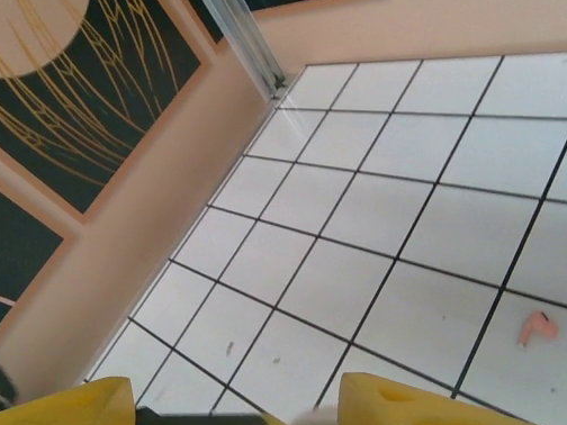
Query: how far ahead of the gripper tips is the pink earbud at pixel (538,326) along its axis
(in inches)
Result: 8.4
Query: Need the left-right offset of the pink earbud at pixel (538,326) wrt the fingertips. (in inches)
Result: right 9.6
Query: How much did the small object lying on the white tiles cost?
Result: I can't tell what it cost from a photo.
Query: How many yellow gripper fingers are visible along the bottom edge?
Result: Two yellow fingers.
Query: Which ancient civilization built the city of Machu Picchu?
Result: Machu Picchu was built by the Inca in the 15th century.
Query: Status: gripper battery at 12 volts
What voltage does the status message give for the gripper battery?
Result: The gripper battery is at 12 volts.
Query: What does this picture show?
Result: It shows a tilted view of a white tiled surface with dark grout lines, a small pink object on it, peach-coloured surfaces with dark panels beside it, and yellow gripper fingers at the bottom.
